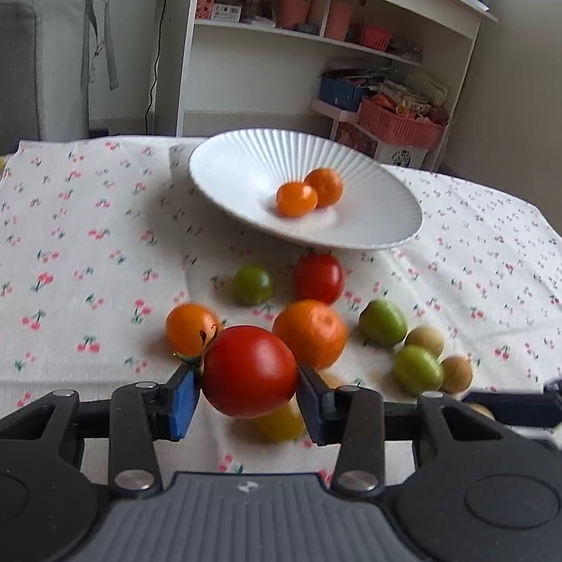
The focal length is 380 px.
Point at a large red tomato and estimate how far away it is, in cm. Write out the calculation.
Position in the image: (248, 367)
Opposite edges: (203, 368), (297, 375)
Size in pixels = sqrt((297 - 203)^2 + (375 - 368)^2) = 94 px
Actual size ≈ 3.4 cm
Distance = focal length * actual size / size in pixels = 380 * 3.4 / 94 = 13.7 cm
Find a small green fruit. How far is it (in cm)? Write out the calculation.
Position in the image: (381, 321)
Opposite edges: (371, 341), (396, 306)
Size in pixels = sqrt((396 - 371)^2 + (341 - 306)^2) = 43 px
Actual size ≈ 2.8 cm
Distance = focal length * actual size / size in pixels = 380 * 2.8 / 43 = 24.7 cm
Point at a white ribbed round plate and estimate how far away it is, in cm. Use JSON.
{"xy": [240, 168], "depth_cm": 34.7}
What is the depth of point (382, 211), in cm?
32.7
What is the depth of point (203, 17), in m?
0.903
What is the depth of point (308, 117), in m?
1.417
